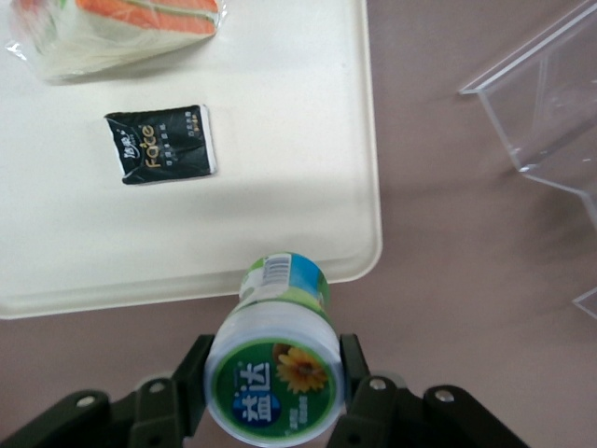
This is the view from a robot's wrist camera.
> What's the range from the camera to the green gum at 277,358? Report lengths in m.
0.130 meters from the camera.
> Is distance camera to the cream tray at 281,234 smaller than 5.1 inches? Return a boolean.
False
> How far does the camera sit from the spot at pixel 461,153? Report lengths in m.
Somewhere near 0.307 meters.
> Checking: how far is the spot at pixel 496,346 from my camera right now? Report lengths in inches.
Around 14.2 inches.
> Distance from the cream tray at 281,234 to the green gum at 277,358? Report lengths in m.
That's roughly 0.197 meters.
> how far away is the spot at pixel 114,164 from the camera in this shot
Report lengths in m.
The camera is 0.304 meters from the spot at pixel 114,164.
